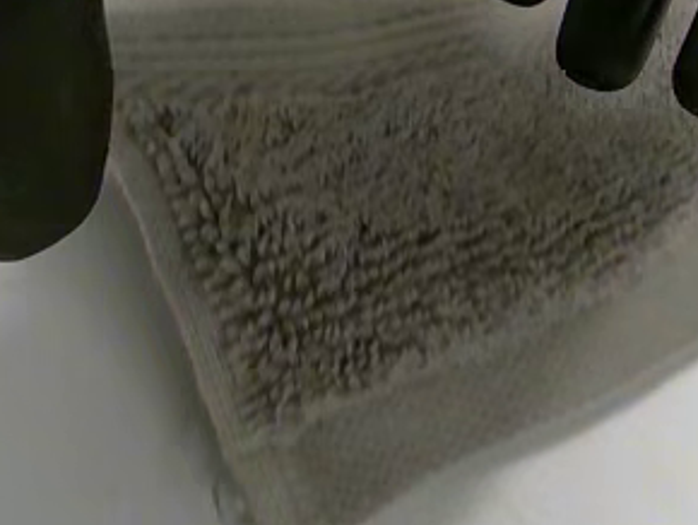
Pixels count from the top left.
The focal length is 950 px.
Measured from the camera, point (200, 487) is one hundred thirty-four millimetres away.
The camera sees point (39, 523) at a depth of one hundred twenty-four millimetres.
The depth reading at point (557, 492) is one hundred fifty-seven millimetres.
